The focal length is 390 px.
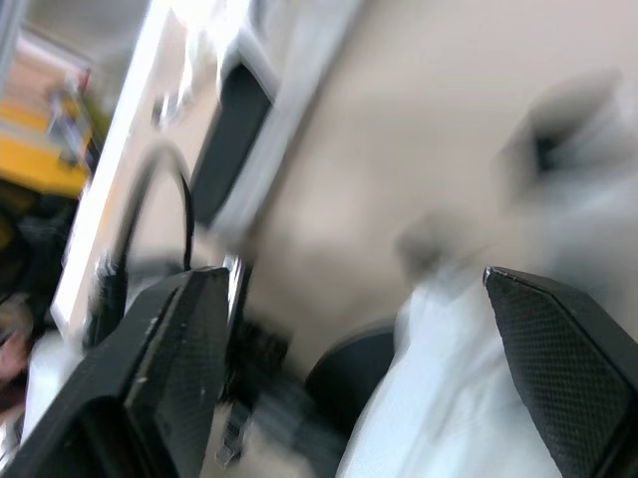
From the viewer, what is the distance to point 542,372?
76 millimetres

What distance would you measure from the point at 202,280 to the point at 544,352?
7.0 cm

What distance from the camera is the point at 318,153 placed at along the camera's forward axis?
0.247 metres

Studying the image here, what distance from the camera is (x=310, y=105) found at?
266 mm

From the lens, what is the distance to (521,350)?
85 mm

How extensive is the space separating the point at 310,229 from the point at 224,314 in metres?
0.144

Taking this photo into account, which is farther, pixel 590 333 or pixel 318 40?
pixel 318 40

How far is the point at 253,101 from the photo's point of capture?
25.6 cm

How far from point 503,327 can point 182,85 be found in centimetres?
45.9

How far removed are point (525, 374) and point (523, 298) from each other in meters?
0.016

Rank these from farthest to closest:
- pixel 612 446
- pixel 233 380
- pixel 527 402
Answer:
pixel 233 380 > pixel 527 402 > pixel 612 446

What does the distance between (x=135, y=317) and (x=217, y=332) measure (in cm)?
2.2

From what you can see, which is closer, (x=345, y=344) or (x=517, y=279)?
(x=517, y=279)

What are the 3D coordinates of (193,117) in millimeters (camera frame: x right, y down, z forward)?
(-131, -127, 398)

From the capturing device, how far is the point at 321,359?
0.193 m

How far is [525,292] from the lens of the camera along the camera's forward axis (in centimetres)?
8.3

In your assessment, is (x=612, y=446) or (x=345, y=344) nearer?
(x=612, y=446)

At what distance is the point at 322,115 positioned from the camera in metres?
0.253

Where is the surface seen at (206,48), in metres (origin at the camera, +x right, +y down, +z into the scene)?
(-0.127, -0.214, 0.430)

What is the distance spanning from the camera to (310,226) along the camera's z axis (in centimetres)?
23.6

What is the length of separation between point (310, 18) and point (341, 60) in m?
0.032

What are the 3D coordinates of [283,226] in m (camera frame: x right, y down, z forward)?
(-0.024, -0.009, 0.254)

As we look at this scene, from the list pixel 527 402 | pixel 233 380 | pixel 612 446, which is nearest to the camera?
pixel 612 446
